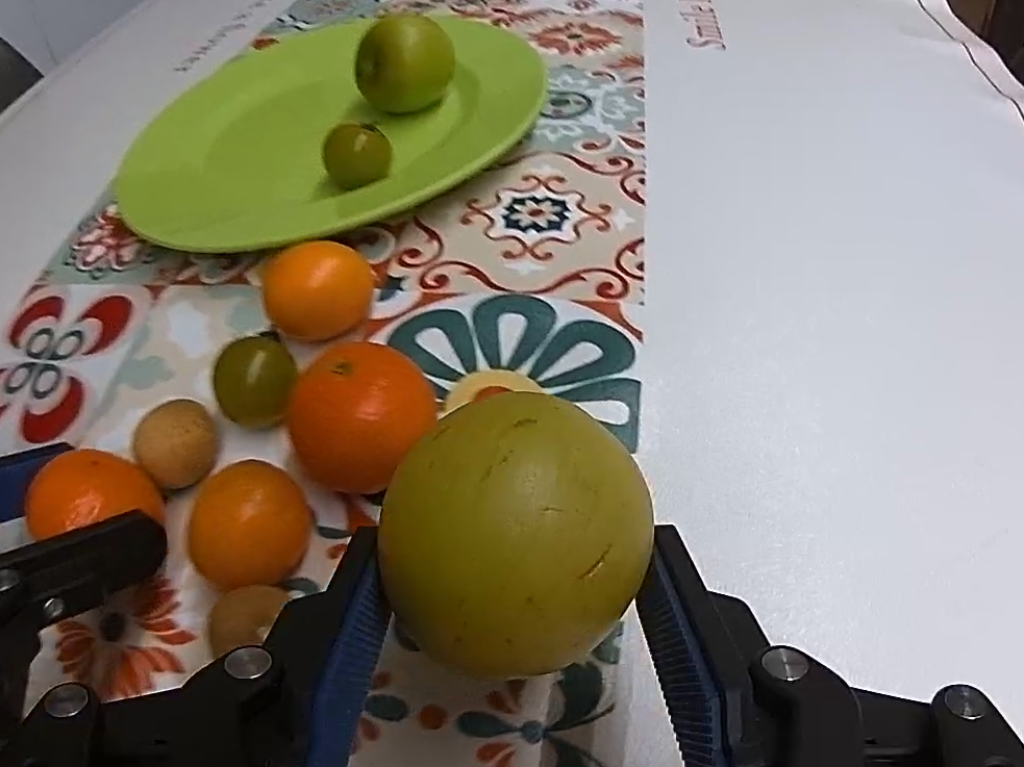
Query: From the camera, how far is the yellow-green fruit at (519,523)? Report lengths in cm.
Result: Approximately 9.2 cm
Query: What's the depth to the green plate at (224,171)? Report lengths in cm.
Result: Approximately 28.6 cm
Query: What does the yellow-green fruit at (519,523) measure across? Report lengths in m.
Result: Approximately 0.047 m
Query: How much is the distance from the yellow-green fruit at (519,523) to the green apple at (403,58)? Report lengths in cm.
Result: Approximately 24.6 cm
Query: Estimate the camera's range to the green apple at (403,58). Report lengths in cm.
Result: Approximately 26.7 cm
